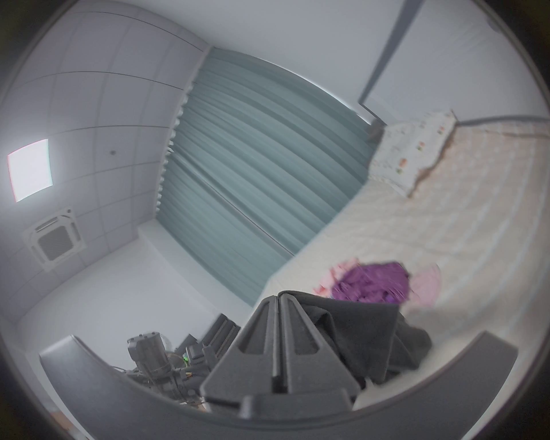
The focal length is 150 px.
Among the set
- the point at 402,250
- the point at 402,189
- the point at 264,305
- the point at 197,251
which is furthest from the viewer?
the point at 197,251

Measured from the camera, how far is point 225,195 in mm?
1956

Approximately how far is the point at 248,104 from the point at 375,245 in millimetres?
1819

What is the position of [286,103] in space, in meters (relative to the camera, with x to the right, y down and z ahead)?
(0.127, -1.234, 1.313)

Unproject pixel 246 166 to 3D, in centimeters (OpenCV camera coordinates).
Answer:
(-33.8, -64.4, 171.2)

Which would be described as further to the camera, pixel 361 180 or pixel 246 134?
pixel 246 134

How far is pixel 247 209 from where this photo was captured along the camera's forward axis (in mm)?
1931

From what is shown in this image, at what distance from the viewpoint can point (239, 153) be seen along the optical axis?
5.488 ft

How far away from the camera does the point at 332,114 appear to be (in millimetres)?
1239

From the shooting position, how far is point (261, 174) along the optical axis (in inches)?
66.60

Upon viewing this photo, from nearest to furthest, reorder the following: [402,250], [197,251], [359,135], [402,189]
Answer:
[402,250]
[402,189]
[359,135]
[197,251]

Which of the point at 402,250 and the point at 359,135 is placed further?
the point at 359,135

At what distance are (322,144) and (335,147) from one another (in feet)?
0.474

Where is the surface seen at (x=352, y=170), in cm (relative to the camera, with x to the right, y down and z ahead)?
(80.4, -51.8, 137.5)

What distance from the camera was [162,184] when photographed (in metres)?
2.324

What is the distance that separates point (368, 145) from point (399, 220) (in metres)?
1.163

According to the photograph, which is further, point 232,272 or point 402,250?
point 232,272

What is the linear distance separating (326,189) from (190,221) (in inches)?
87.19

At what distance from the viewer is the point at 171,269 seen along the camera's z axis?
2376 mm

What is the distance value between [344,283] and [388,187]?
2.053 ft

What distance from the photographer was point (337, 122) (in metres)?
1.257

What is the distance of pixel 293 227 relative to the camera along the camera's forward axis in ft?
5.955

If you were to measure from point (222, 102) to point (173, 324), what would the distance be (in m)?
3.476
